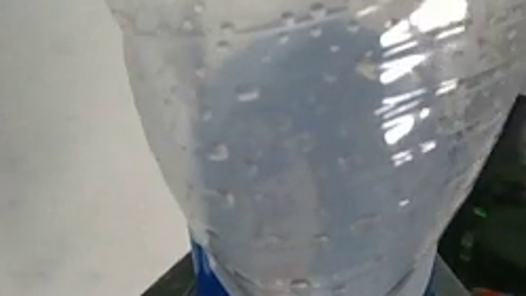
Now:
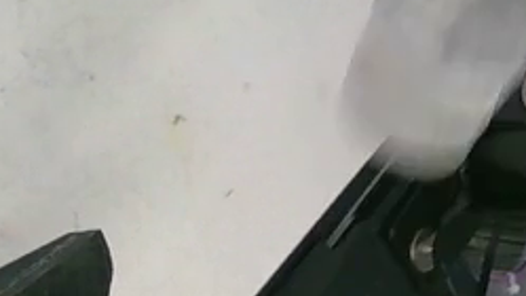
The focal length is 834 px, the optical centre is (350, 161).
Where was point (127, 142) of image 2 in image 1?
out of view
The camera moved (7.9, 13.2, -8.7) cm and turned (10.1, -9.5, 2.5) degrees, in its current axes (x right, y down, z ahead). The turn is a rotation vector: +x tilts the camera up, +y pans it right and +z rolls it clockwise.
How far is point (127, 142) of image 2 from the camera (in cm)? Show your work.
Same point in image 1: out of view, so can't triangulate
Depth ≈ 39.0 cm
